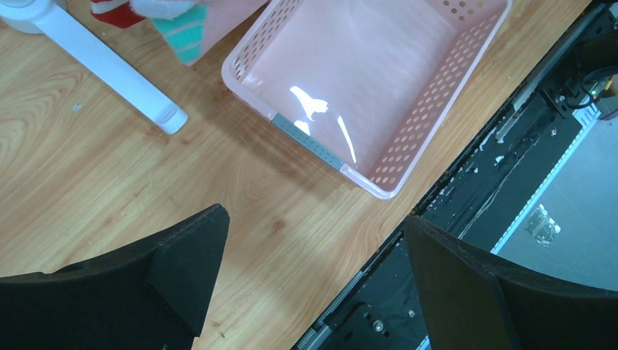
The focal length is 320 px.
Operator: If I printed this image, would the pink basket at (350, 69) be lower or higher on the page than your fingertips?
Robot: higher
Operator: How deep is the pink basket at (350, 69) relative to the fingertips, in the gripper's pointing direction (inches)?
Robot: about 11.0in
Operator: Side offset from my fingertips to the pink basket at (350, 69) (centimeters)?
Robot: right by 4.1cm
